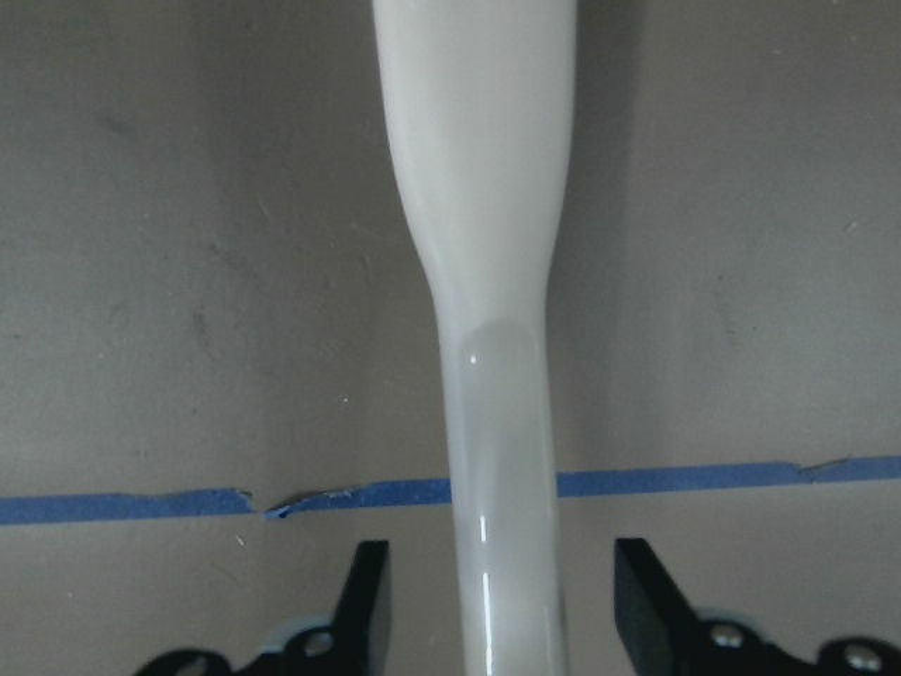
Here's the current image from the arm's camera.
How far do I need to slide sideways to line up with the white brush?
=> 8 millimetres left
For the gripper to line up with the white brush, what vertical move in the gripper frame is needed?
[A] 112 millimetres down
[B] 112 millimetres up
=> B
